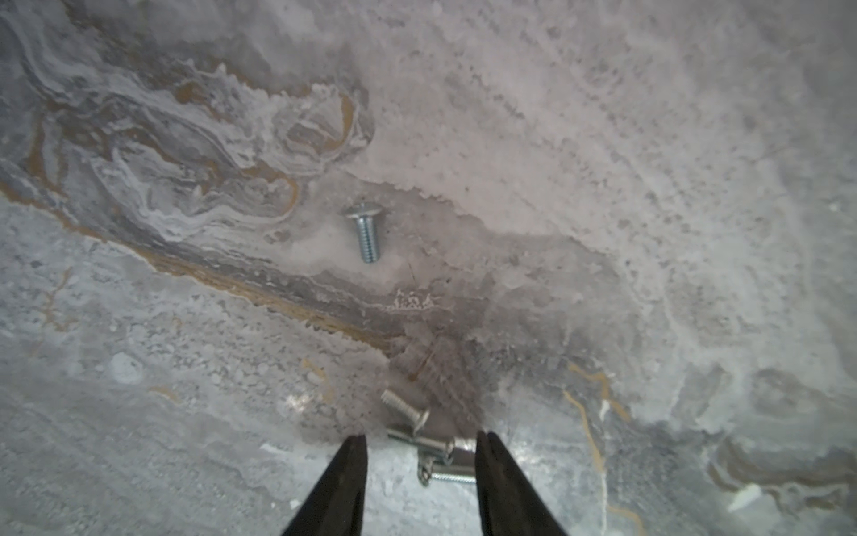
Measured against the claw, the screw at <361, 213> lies left.
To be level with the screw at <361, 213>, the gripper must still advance 0.017 m.
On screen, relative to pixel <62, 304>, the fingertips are lower.
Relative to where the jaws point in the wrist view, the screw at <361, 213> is 0.065 m up.
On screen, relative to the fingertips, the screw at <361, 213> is higher.
